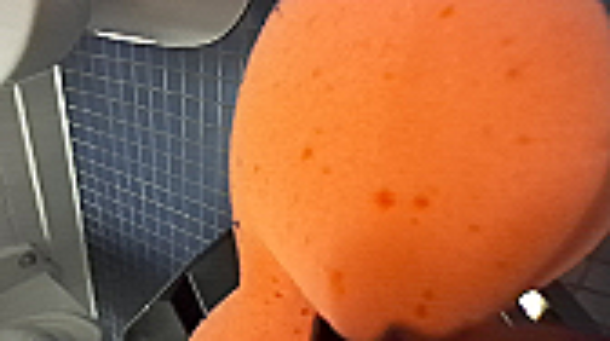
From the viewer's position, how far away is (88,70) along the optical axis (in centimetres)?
83.3

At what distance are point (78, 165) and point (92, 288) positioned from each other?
20.36 inches

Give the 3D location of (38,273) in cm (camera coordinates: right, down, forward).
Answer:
(-80.2, 31.3, 97.8)

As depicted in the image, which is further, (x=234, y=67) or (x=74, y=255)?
(x=74, y=255)

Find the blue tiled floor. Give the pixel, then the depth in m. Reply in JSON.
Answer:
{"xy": [154, 154], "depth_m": 0.817}

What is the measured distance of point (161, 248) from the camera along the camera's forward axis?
3.045ft

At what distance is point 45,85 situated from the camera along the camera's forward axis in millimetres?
897

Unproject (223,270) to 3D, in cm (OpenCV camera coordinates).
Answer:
(-11.0, 14.6, 47.7)

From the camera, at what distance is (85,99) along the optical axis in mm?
879

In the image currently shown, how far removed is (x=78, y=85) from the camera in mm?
873

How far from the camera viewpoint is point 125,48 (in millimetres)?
749

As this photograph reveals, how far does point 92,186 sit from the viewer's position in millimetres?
997

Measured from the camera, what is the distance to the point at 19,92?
33.39 inches

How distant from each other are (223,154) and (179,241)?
0.326m

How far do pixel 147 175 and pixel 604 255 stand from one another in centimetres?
94.5

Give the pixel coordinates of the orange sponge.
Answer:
(426, 165)

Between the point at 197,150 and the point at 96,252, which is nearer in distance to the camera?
the point at 197,150

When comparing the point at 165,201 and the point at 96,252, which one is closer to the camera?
the point at 165,201

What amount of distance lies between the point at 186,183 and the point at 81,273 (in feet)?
2.324
